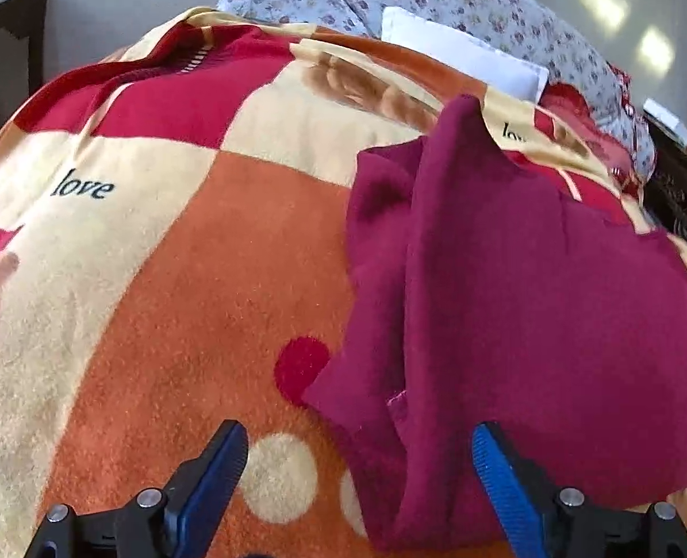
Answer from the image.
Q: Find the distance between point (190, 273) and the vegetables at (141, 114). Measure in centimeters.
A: The camera can't see the vegetables from here.
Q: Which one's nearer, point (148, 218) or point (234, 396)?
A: point (234, 396)
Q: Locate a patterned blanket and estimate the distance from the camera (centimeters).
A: (145, 310), 13.7cm
